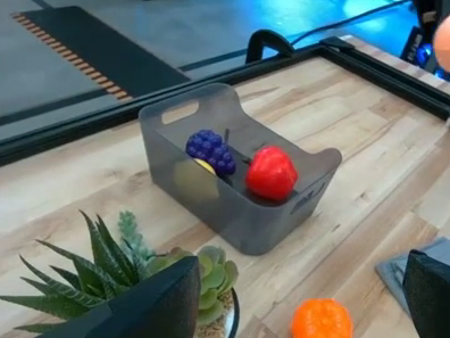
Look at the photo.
The grey cloth located at (446, 249) is where the red fruit located at (271, 179) has to end up. Which way does it move, left or right? right
Measured from the red fruit located at (271, 179), is the grey cloth located at (446, 249) up or down in the camera frame? down
If the fingers spread to 9.8 centimetres, is the red fruit located at (271, 179) narrow enough for them? (yes/no) yes
